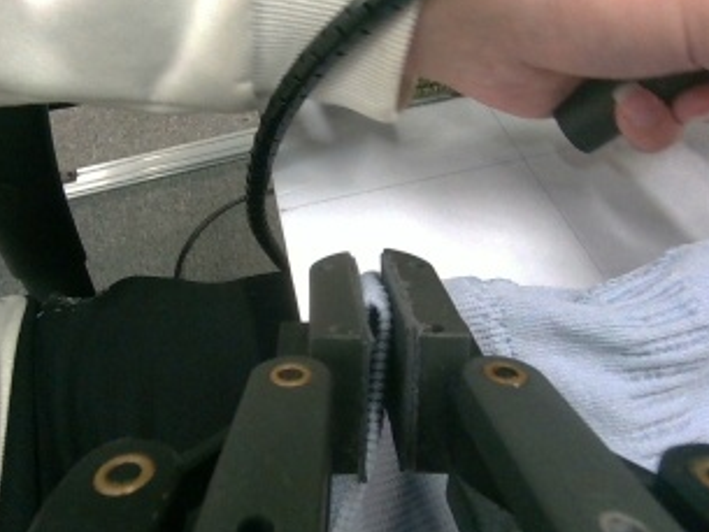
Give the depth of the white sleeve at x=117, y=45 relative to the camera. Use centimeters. The depth is 16.7 centimeters.
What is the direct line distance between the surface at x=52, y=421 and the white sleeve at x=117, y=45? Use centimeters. Just about 18.0 centimeters.
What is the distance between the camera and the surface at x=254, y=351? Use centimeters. Somewhere near 26.9 centimeters.
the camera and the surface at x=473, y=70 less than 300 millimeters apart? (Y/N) Y.
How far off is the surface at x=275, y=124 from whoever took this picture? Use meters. About 0.183 meters.
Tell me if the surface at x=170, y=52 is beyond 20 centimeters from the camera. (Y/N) N.
